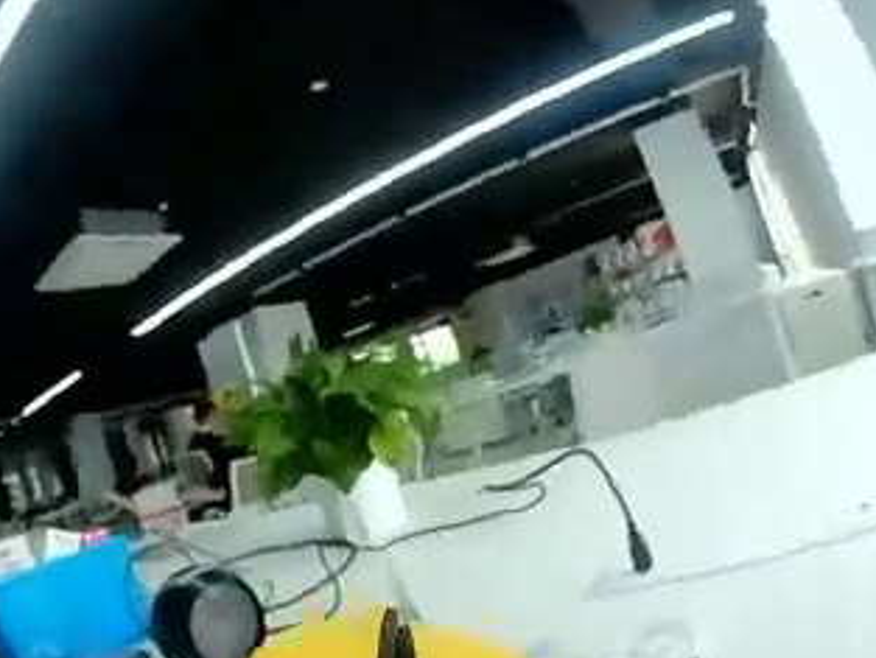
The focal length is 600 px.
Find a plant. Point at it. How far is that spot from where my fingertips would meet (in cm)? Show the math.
Where the fingertips would meet: at (477, 572), depth ≈ 12.8 cm
Plant: at (345, 410), depth ≈ 85.7 cm
Ahead = object depth - fingertip depth = 85.7 - 12.8 = 72.9 cm
Right of the fingertips ≈ -13.1 cm
Down from the fingertips ≈ 6.2 cm
Distance = √(ahead² + right² + down²) = √(72.9² + (-13.1)² + 6.2²) = 74.3 cm
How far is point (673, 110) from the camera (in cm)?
481.7
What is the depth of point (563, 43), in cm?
332.2
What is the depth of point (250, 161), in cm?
365.3
